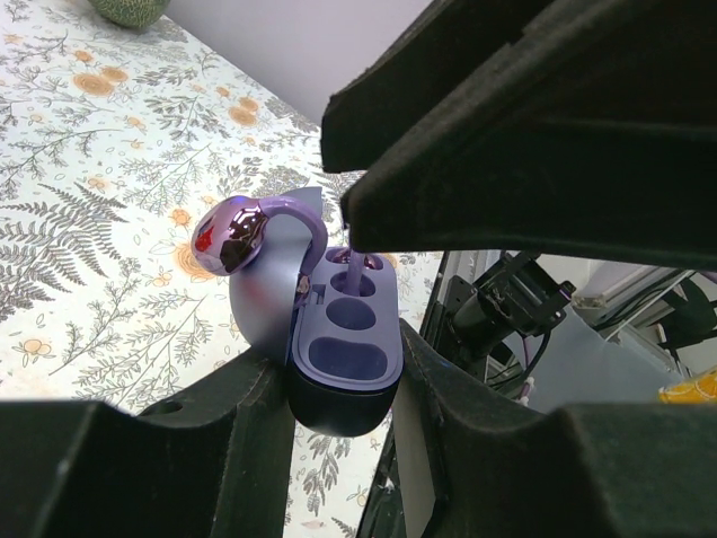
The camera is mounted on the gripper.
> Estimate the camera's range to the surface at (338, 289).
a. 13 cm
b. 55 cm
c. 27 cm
a. 13 cm
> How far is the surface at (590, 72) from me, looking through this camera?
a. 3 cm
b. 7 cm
b. 7 cm
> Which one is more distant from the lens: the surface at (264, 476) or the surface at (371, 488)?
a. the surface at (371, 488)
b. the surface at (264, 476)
a. the surface at (371, 488)
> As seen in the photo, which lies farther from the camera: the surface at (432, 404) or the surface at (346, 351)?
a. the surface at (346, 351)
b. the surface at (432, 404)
a. the surface at (346, 351)
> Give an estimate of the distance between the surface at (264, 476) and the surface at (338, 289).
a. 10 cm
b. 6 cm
b. 6 cm
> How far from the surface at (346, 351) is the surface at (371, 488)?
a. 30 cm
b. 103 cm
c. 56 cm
a. 30 cm
